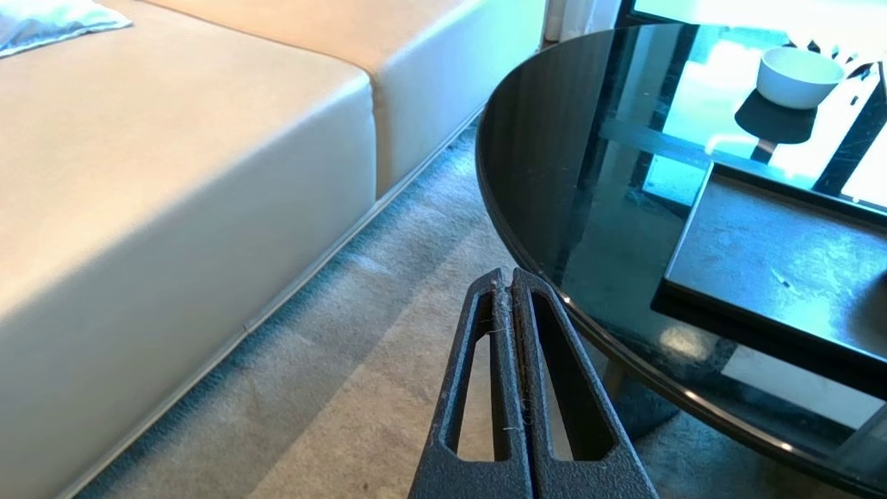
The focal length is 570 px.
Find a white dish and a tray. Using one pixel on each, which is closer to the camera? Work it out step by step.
White dish: at (802, 76), depth: about 85.4 cm
Tray: at (775, 281), depth: about 56.1 cm
Comparison: 56.1 < 85.4
Answer: tray
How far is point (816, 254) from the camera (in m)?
0.591
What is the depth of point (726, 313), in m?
0.530
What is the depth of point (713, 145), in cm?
75.5
